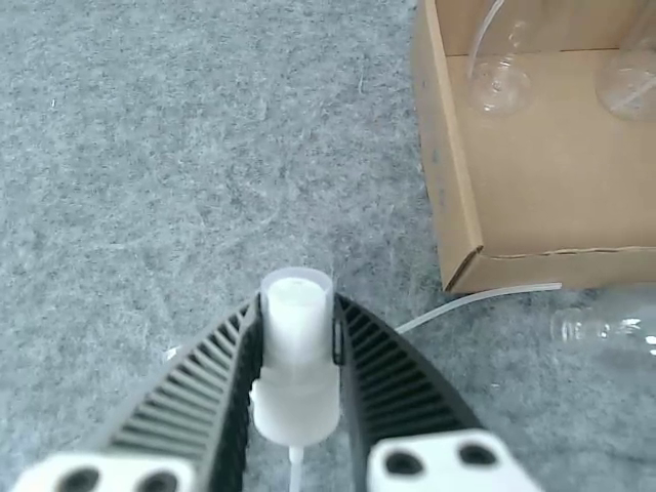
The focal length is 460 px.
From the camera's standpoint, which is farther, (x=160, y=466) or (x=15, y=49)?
(x=15, y=49)

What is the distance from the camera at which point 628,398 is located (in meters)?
0.220

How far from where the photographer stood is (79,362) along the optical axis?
0.234 m

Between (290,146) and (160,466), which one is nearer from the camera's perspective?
(160,466)

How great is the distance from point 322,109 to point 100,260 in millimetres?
157

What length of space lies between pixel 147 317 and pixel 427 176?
0.170 meters

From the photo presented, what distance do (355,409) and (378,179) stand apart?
7.59 inches

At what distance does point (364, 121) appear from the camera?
0.285 meters

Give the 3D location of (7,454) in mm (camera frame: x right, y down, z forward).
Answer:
(-153, 98, 220)

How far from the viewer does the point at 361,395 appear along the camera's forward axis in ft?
0.310

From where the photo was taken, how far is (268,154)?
0.908 ft

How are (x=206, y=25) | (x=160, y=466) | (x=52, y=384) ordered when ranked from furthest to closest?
(x=206, y=25) > (x=52, y=384) > (x=160, y=466)

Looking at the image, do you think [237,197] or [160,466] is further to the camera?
[237,197]

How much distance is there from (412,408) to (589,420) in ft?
0.569

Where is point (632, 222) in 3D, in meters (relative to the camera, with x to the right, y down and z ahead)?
(0.177, -0.016, 0.268)

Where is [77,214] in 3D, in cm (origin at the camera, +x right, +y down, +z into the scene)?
(-14.5, -2.1, 26.9)

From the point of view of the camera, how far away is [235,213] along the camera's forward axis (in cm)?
26.2

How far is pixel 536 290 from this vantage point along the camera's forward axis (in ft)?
0.794

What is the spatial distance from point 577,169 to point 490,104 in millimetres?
69

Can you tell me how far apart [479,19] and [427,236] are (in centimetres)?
14.9

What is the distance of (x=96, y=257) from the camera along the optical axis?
257mm

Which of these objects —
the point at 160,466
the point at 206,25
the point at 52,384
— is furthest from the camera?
the point at 206,25

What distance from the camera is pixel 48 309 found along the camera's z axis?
0.247 metres
